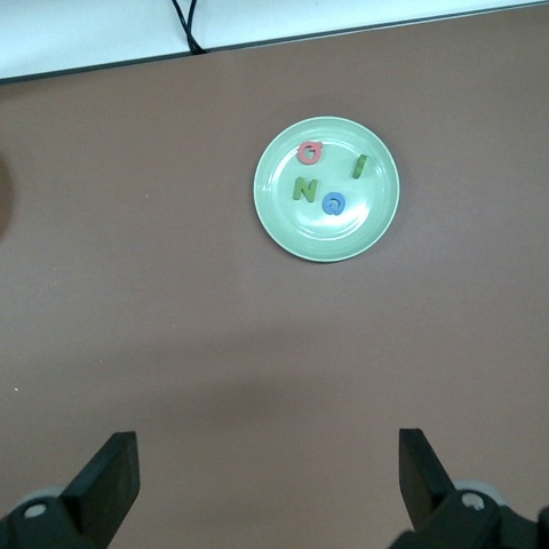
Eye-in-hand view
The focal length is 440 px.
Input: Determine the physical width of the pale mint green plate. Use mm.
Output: 196 millimeters
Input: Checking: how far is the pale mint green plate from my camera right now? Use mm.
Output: 616 millimeters
